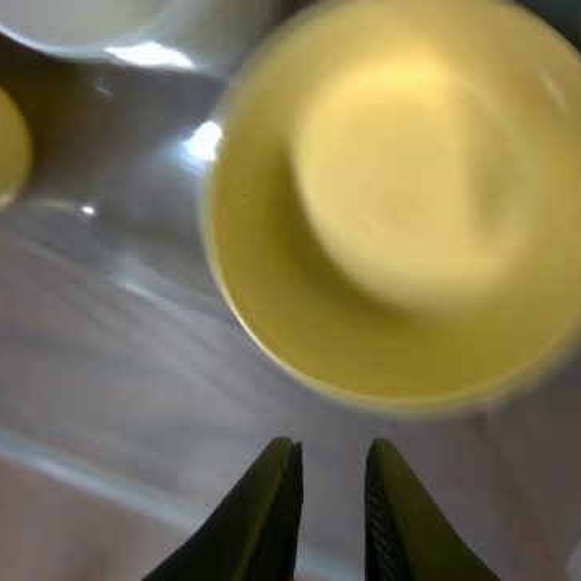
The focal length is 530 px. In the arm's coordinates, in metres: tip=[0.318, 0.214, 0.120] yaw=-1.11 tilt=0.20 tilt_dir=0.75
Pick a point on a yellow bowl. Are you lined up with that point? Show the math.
Yellow bowl: at (399, 360)
Going straight down, the gripper lands at: (344, 324)
Gap right in the image ≈ 0.019 m
Gap up in the image ≈ -0.011 m
Image right, in the arm's axes = (cos(yaw), sin(yaw)) = (cos(-1.11), sin(-1.11)) = (0.445, -0.896)
Image up, in the arm's axes = (-sin(yaw), cos(yaw)) = (0.896, 0.445)
Move = gap right * image right + gap up * image up = 0.019 * (0.445, -0.896) + (-0.011) * (0.896, 0.445) = (-0.001, -0.022) m
Goal = tip + move = (0.318, 0.214) + (-0.001, -0.022) = (0.317, 0.192) m
Distance to move = sqrt((-0.001)^2 + (-0.022)^2) = 0.022 m
Lined up (within 0.02 m)? 0.022 >= 0.02, so no
